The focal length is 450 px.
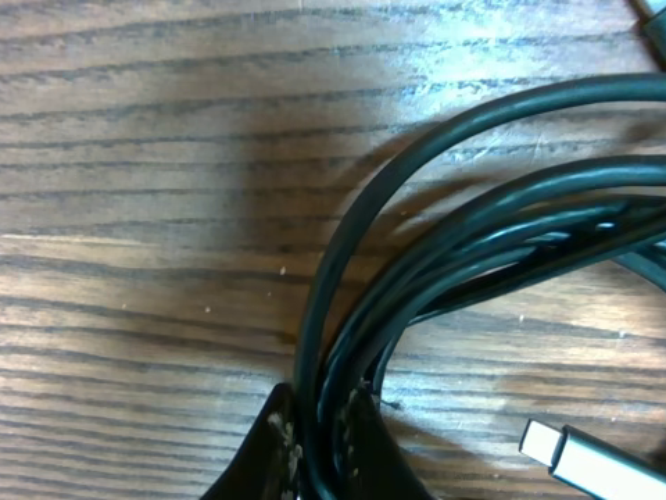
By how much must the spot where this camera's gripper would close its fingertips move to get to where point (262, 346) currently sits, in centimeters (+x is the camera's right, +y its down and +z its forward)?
(-1.5, -1.2, 0.9)

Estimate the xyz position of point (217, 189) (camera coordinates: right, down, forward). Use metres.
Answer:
(-0.025, -0.013, 0.096)

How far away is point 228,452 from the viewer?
4.36 inches

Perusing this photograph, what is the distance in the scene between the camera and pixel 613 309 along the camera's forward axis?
0.336 feet

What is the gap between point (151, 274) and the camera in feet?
0.33

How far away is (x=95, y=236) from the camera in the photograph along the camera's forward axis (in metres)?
0.10

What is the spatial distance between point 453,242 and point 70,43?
0.09 meters

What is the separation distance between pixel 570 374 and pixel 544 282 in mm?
24

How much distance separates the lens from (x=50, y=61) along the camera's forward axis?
3.55 inches

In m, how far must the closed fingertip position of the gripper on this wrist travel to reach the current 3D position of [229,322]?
0.03

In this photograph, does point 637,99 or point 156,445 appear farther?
point 156,445

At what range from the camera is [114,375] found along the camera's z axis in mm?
106

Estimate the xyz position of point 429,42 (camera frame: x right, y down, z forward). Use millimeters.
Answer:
(19, -41, 89)

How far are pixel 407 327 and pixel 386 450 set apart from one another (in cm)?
3.8

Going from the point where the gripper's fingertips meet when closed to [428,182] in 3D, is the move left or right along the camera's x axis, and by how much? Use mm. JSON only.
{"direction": "right", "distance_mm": 22}

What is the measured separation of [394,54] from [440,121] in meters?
0.02

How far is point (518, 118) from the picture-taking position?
89mm

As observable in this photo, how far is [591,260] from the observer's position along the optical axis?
91mm

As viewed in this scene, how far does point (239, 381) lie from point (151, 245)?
37mm

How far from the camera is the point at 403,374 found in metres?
0.11

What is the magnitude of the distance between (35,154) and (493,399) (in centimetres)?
11.6

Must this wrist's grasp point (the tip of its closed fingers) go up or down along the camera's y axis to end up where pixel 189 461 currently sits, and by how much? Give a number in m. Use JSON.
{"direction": "down", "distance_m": 0.019}

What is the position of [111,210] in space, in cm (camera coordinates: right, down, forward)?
(-4.8, -0.9, 9.7)
